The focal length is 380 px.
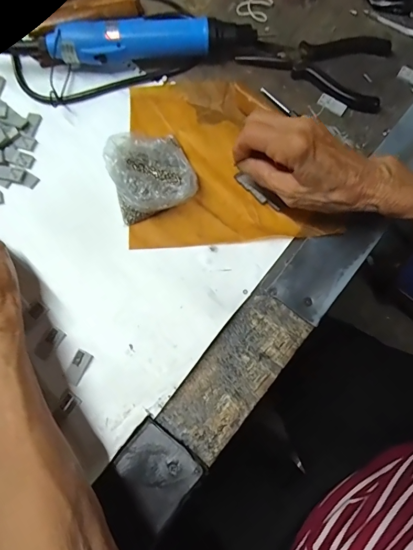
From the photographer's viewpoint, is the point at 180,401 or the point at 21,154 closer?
the point at 180,401

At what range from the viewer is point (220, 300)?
0.321 metres

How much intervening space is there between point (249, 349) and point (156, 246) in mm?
123

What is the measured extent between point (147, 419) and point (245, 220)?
0.192 m

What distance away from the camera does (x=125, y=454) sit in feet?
0.929

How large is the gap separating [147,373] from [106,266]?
105mm

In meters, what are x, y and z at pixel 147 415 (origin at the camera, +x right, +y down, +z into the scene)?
(-0.046, 0.110, 0.293)

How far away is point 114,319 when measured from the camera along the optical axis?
0.323 m

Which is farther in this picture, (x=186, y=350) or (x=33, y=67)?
(x=33, y=67)

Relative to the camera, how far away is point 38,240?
1.159 ft

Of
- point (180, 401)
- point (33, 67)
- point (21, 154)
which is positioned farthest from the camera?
point (33, 67)

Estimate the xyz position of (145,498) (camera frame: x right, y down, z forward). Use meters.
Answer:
(-0.044, 0.163, 0.273)

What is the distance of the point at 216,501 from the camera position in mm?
374

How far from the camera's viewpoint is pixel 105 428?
0.299 meters

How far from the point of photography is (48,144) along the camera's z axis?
384mm

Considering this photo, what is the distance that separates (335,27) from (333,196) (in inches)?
10.89

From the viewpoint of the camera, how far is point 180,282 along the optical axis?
328 mm

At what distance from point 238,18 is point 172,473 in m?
0.476

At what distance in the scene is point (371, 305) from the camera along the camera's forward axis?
1.008 metres

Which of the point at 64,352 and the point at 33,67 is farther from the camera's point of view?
the point at 33,67

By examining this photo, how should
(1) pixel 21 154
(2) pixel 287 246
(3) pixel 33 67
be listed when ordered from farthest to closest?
1. (3) pixel 33 67
2. (1) pixel 21 154
3. (2) pixel 287 246

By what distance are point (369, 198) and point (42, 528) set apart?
0.295 metres

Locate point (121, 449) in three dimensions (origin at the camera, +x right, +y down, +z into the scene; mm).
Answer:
(-64, 131, 283)
